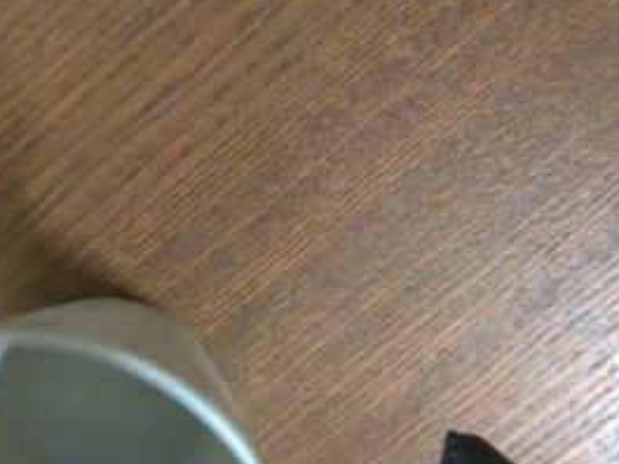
Kindly provide the distance between point [99, 127] and point [305, 265].
[A] 1.3 in [B] 2.4 in
=> B
What is the depth value of point [90, 64]?
[A] 4.4 in [B] 7.0 in
=> B
Tell me the distance from the viewpoint to point [202, 59].
[A] 14.0 in [B] 7.1 in
=> B
I'm wondering how far point [38, 226] is from point [202, 59].
[A] 2.3 in [B] 1.1 in [C] 4.7 in
=> A
If I'm looking through this camera, how far away is point [608, 120]?
[A] 7.7 in [B] 14.5 in [C] 27.6 in
=> A
What is the Euclidean distance between point [90, 64] and point [608, 120]?
[A] 7.9 in [B] 5.0 in
=> B
